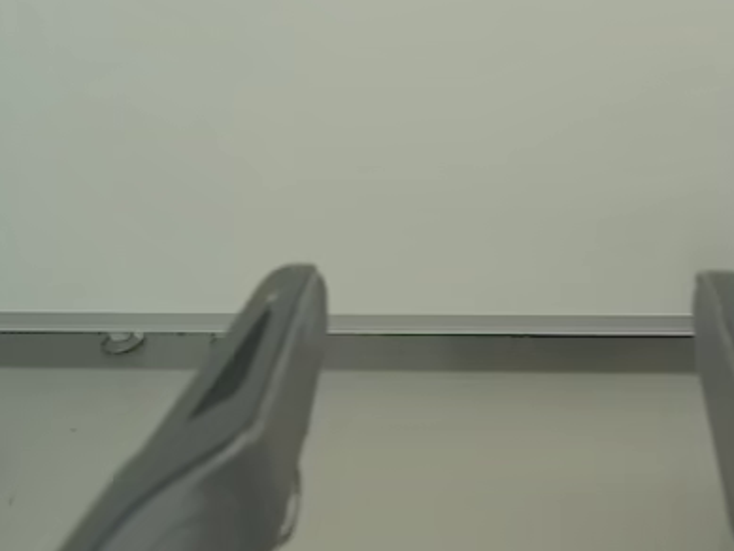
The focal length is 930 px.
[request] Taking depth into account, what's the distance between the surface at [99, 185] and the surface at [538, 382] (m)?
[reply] 0.395
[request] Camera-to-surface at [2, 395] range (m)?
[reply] 0.868
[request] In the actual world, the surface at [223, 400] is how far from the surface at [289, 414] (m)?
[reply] 0.007
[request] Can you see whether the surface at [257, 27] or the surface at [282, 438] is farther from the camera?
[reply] surface at [257, 27]
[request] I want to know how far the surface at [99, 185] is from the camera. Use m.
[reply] 0.738
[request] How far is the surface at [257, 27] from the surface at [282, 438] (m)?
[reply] 0.583
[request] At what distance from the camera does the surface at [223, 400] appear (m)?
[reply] 0.091
